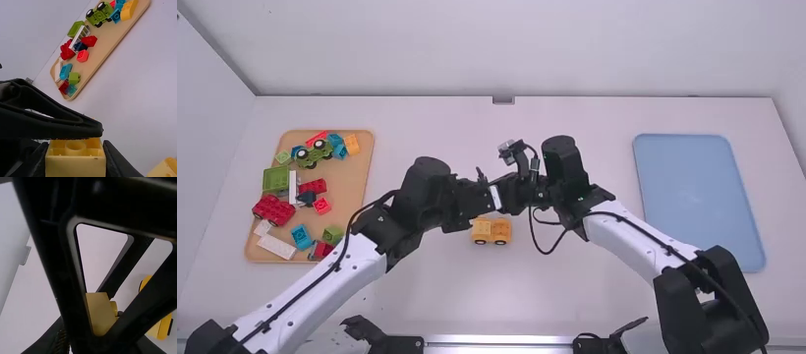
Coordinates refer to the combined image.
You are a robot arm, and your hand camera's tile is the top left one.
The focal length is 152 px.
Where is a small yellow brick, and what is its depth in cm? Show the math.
Location: (75, 169)
Edges: (45, 161), (105, 161)
Apparent size = 105 - 45 = 60 px
Real size ~ 3.0 cm
Distance = focal length * real size / apparent size = 152 * 3.0 / 60 = 7.6 cm
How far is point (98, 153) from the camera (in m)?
0.081
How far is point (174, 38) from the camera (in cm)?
30.5
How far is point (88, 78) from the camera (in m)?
0.440
